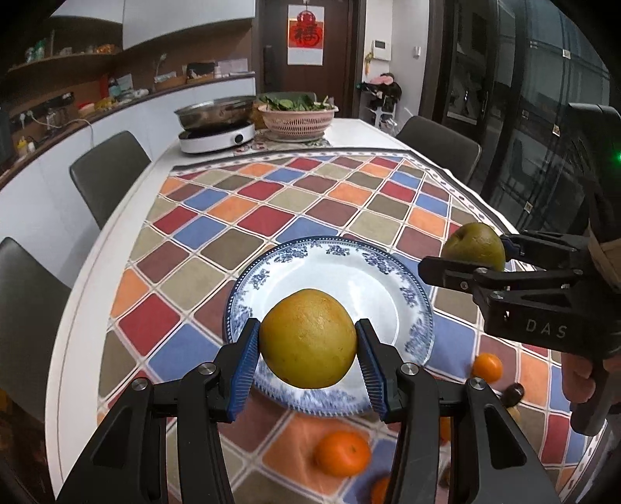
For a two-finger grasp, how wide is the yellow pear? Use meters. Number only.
0.044
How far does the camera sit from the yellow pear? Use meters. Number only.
0.094
